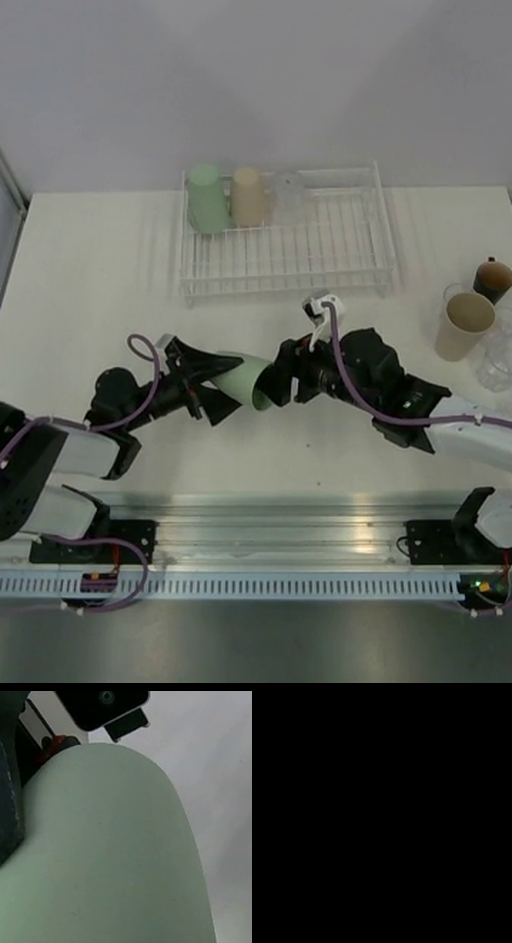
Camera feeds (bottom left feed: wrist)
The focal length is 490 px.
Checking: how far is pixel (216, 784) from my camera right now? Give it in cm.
approximately 36.7 centimetres
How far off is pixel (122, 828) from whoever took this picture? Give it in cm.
approximately 12.7 centimetres
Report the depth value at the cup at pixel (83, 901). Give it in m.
approximately 0.106 metres
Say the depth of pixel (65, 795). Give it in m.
approximately 0.137 metres
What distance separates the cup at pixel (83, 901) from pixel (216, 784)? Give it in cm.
approximately 27.6 centimetres
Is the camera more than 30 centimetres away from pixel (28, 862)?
nope
